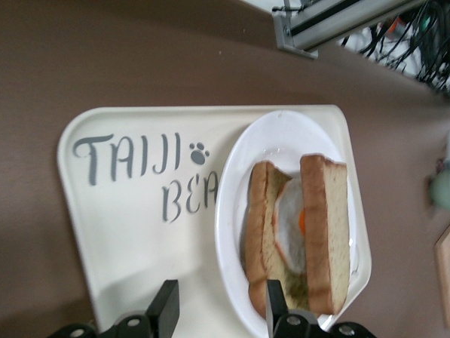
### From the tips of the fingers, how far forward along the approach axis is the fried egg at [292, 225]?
Along where the gripper points, the separation between its tips and the fried egg at [292, 225] is 9.8 cm.

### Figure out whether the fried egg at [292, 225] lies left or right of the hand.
To reach the fried egg at [292, 225], the hand has to go right.

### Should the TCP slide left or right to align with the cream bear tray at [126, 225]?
In this image, the cream bear tray at [126, 225] sits on the gripper's left.

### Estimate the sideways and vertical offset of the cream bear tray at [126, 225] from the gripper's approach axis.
The alignment correction needed for the cream bear tray at [126, 225] in the tool frame is 6.8 cm to the left and 3.1 cm up.

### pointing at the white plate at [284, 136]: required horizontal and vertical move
In the plane normal to the approach direction, the tool must move to align with the white plate at [284, 136] by 5.6 cm to the right and 10.0 cm up.

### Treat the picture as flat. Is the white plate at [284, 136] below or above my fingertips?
The white plate at [284, 136] appears above the fingertips in the picture.

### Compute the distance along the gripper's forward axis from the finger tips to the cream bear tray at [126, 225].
The axial distance from the jaws to the cream bear tray at [126, 225] is 3.7 cm.

